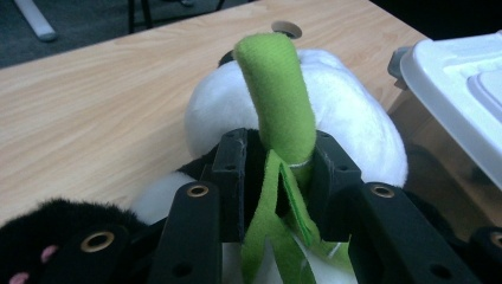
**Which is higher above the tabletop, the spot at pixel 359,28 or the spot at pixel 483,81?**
The spot at pixel 483,81.

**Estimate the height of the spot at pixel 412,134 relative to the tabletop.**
8.8 cm.

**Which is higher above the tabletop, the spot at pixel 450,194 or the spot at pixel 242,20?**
The spot at pixel 450,194.

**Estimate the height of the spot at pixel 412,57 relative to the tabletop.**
13.3 cm.

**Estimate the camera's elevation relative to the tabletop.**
21.5 cm.

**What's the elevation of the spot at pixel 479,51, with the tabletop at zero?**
13.4 cm.

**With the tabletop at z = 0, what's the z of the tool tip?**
12.1 cm.

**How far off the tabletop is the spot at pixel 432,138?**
9.8 cm.

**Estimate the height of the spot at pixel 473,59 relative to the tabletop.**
13.3 cm.

